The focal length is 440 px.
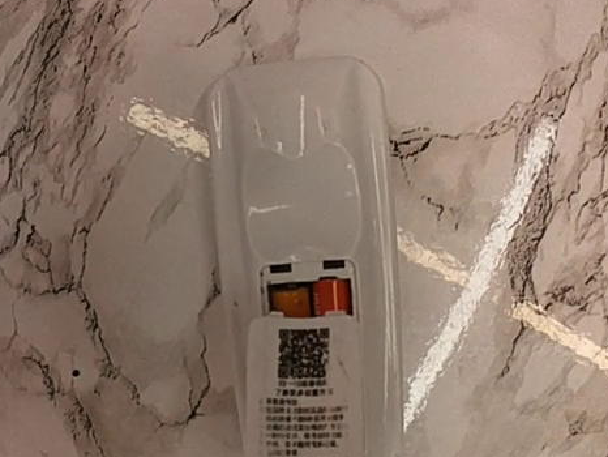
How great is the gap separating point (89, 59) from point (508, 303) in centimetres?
16.1

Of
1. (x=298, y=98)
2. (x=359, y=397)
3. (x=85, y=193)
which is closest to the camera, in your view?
(x=359, y=397)

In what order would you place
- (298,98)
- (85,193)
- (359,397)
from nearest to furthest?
(359,397) → (298,98) → (85,193)

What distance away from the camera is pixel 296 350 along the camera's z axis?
8.8 centimetres

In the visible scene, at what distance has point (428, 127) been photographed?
0.128 meters

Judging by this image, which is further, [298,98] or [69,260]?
[69,260]

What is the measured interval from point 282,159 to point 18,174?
10.1 cm

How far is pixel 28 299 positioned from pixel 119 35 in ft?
0.324

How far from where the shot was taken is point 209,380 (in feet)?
0.443

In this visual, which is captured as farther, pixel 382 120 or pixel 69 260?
pixel 69 260

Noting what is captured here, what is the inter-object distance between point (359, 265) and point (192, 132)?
6.6cm

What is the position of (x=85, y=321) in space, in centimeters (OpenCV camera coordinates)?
(-7.6, 3.1, 13.7)

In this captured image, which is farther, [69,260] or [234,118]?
[69,260]

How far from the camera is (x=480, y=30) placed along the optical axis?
0.126 meters

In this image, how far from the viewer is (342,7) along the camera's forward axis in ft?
0.420

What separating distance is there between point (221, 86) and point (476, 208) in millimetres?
83

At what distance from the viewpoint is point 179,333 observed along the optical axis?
13.5 centimetres

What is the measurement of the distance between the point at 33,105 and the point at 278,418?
0.136 meters

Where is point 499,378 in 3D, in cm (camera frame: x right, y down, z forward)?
(6.5, 4.8, 12.9)

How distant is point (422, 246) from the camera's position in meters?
0.130

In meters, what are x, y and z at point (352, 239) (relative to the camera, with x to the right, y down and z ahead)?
(0.012, 0.003, 0.110)

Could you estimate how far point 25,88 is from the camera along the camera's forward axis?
0.135m

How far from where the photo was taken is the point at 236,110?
0.371 feet
